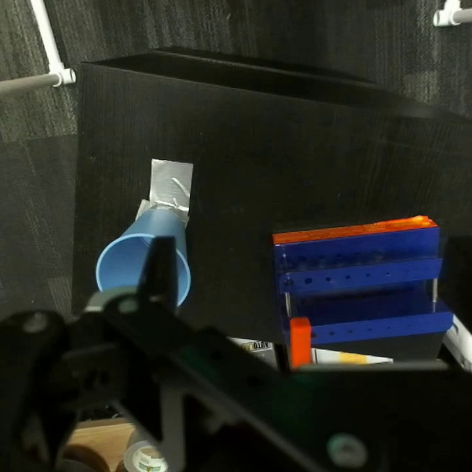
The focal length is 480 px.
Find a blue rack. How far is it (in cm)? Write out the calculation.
Location: (356, 279)
Opposite edges: (357, 236), (368, 338)
Size in pixels = √((368 - 357)² + (338 - 236)²) = 103 px
Physical size ≈ 12.1 cm
Depth = focal length · physical size / size in pixels = 480 · 12.1 / 103 = 56.4 cm
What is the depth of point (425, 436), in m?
0.08
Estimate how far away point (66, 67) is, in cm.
143.2
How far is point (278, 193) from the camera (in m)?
0.58
